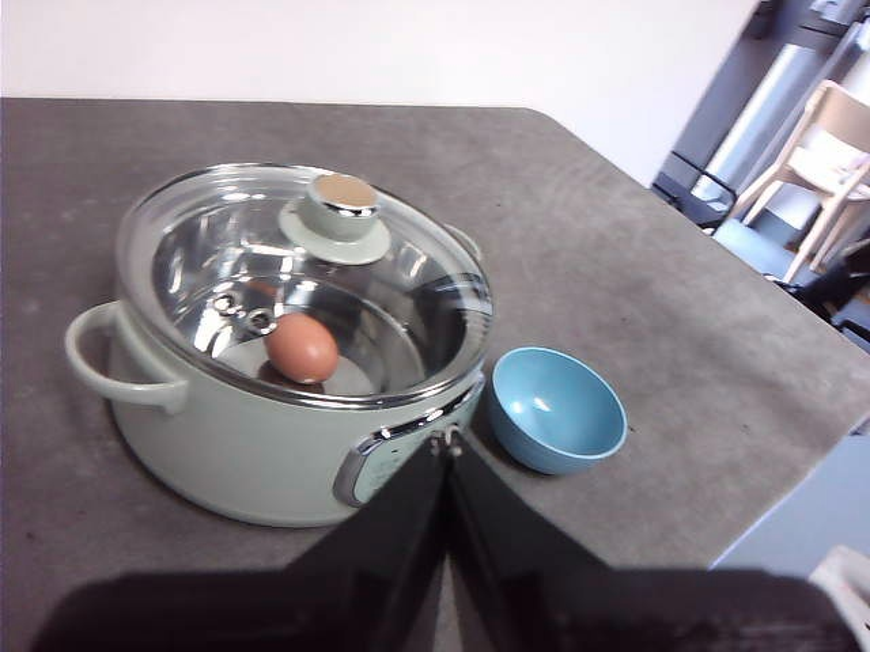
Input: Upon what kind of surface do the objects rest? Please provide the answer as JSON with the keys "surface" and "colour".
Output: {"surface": "tabletop", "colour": "greyish brown"}
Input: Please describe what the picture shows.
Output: The picture shows a pale green pot with a glass lid and an egg visible through it, standing beside a blue bowl, with dark gripper fingers at the lower edge.
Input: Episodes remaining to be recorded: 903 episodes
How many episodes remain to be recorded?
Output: There are 903 episodes remaining to be recorded.
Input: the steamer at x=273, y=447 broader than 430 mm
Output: No
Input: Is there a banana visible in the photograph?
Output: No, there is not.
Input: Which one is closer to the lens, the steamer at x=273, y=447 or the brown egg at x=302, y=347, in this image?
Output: steamer
